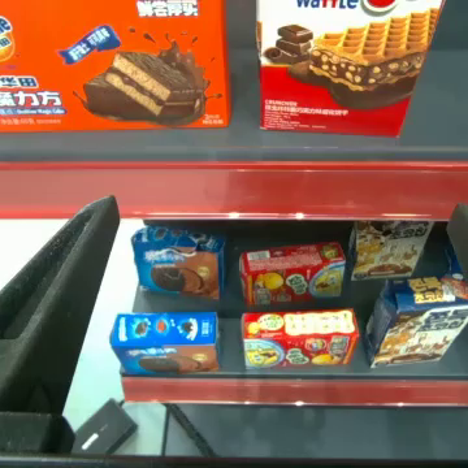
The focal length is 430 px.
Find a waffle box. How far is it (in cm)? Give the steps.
Location: (343, 47)
Opposite edges: (261, 68), (421, 68)
Apparent span = 421 - 261 = 160 px
True span ~ 9.3 cm
Distance = focal length * true span / apparent span = 430 * 9.3 / 160 = 25.0 cm
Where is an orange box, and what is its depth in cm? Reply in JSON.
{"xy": [74, 64], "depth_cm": 25.7}
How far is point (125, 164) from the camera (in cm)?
27.6
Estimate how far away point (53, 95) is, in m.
0.273
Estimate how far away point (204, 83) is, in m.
0.265
